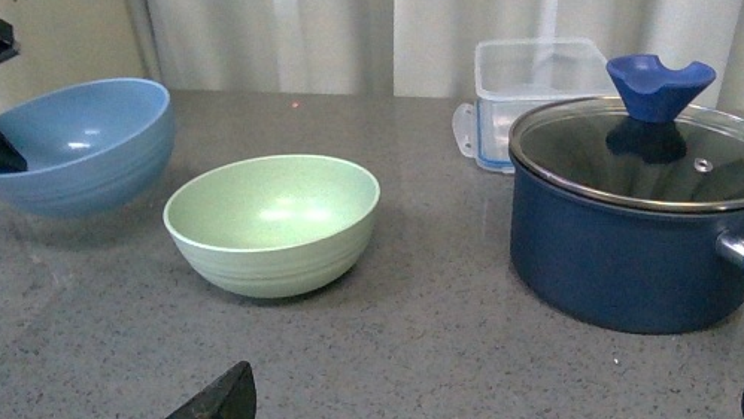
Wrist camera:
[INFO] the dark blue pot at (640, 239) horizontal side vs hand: right
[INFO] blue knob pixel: (661, 82)
